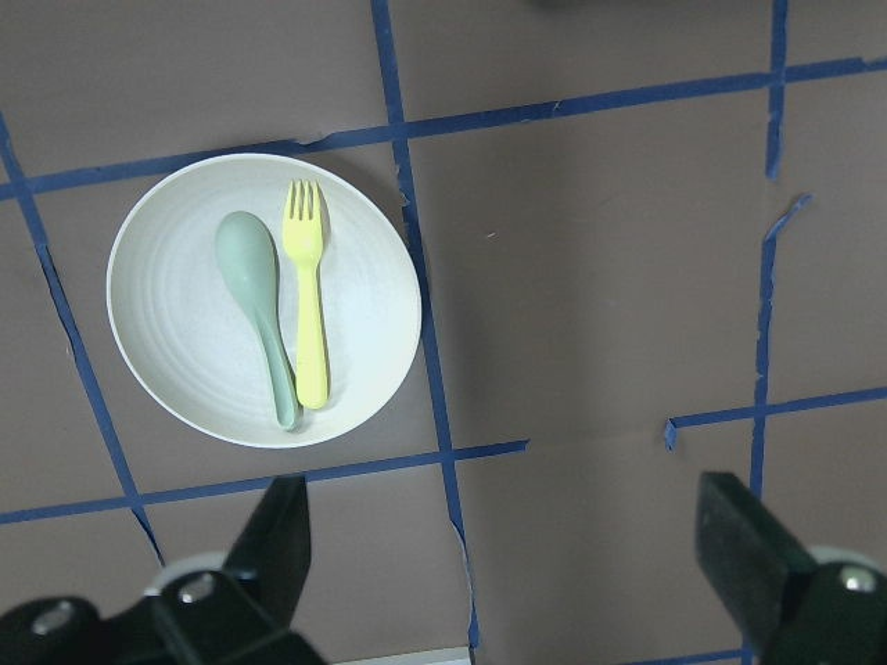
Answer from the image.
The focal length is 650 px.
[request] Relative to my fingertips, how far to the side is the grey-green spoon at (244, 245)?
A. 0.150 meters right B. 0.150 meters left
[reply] B. 0.150 meters left
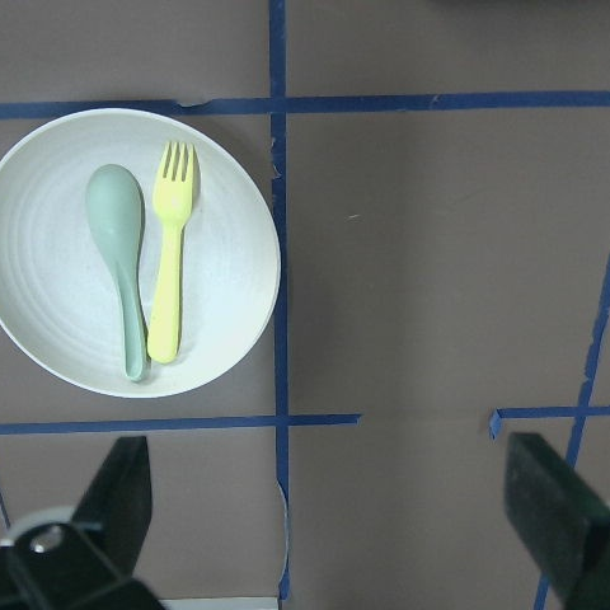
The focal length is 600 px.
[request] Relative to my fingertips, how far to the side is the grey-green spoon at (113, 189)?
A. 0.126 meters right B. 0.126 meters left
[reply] B. 0.126 meters left
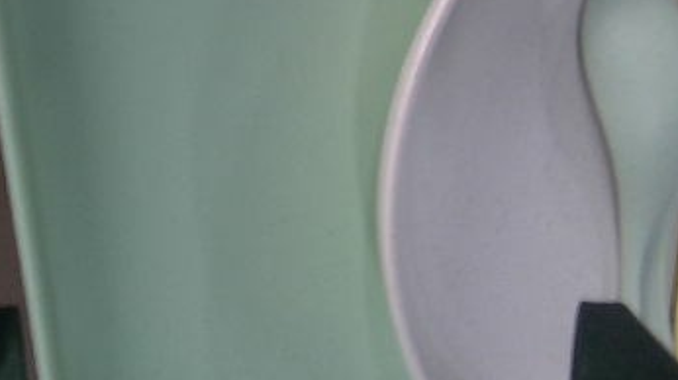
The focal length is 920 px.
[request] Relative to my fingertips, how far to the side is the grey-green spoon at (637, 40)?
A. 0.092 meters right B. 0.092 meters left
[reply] A. 0.092 meters right
